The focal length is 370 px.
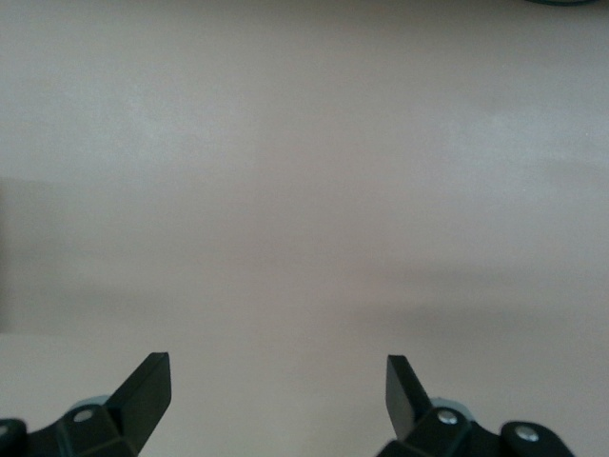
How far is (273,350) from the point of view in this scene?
608 millimetres

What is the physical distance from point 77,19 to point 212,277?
17.18 inches

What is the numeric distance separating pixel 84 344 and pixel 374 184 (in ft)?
1.780

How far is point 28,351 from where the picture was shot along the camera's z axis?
0.606 metres

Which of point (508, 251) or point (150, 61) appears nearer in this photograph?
point (150, 61)

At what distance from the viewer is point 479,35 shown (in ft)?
1.806

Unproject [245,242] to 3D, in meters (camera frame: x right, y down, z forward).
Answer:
(-0.097, 0.020, 0.586)

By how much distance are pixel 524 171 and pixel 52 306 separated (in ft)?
2.591

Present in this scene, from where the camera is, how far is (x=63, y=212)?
1.898 feet

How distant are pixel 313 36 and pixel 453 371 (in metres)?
0.582

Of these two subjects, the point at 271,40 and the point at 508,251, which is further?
the point at 508,251

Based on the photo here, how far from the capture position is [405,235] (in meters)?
0.587

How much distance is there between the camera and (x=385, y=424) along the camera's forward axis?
0.624 m

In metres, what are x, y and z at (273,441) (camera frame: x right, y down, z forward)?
(-0.057, 0.363, 0.628)

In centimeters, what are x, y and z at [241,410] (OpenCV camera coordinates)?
(-11.1, 30.7, 62.1)

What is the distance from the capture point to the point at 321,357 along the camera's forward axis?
0.610 meters

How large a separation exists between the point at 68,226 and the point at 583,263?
834 mm

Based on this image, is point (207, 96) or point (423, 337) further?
point (423, 337)

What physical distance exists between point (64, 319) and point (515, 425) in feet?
2.242

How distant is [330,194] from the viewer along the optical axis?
57.8cm

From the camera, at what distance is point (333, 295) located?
598 millimetres
